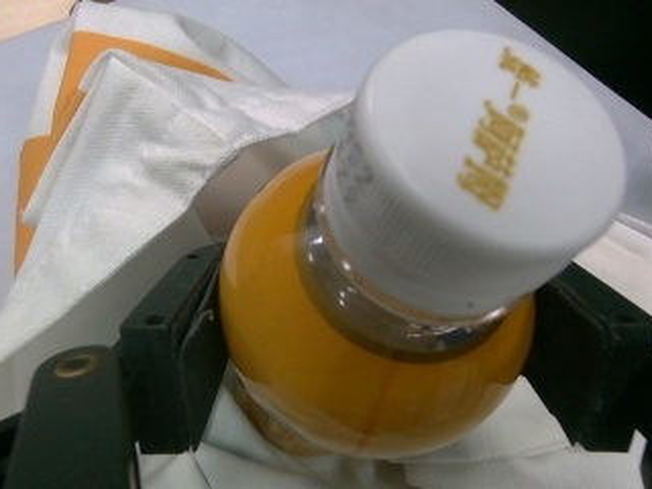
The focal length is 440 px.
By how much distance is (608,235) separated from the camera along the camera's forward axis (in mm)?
181

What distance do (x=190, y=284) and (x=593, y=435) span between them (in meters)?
0.073

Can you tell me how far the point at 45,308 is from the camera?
0.109m

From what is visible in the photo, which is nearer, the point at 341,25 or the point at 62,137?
the point at 62,137

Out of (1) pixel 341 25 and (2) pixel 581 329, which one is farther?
(1) pixel 341 25

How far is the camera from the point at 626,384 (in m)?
0.069

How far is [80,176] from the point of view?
0.129 m

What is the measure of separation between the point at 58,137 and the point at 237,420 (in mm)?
112

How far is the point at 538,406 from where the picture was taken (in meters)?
0.151

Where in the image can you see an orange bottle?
[353, 357]

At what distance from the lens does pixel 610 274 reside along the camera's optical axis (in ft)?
0.567

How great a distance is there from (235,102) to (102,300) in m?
0.069

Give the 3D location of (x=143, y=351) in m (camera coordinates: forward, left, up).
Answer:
(0.067, 0.028, -0.016)

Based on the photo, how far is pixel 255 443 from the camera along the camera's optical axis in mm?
145

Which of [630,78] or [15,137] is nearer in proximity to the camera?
[15,137]

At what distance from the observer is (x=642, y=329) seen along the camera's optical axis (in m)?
0.066

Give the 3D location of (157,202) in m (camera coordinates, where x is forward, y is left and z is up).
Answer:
(0.117, 0.044, 0.011)

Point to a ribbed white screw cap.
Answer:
(487, 168)

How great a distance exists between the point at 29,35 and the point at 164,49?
150 millimetres
